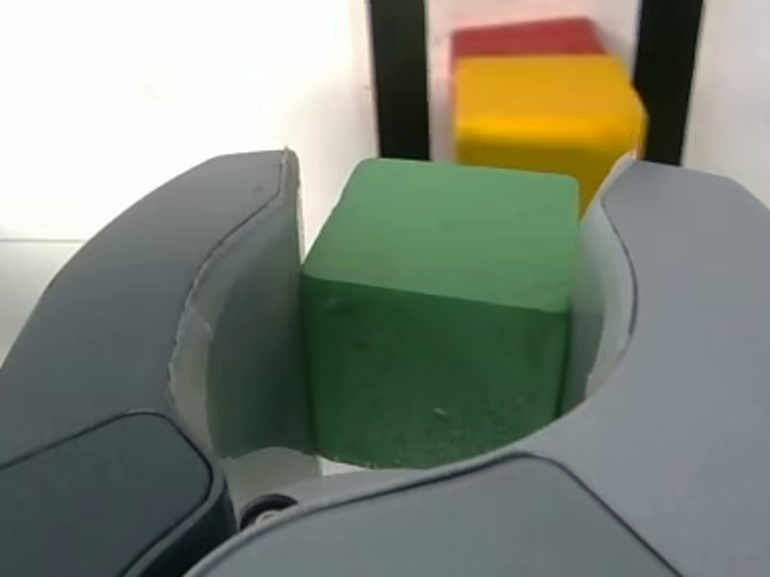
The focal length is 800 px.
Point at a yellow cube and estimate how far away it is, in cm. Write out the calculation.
Position in the image: (559, 114)
Opposite edges: (456, 133), (643, 133)
Apparent size = 643 - 456 = 187 px
True size: about 3.9 cm
Distance from the camera = focal length * true size / apparent size = 800 * 3.9 / 187 = 16.7 cm
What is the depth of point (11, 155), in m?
0.295
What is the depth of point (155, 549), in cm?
6.3
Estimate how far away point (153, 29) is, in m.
0.260
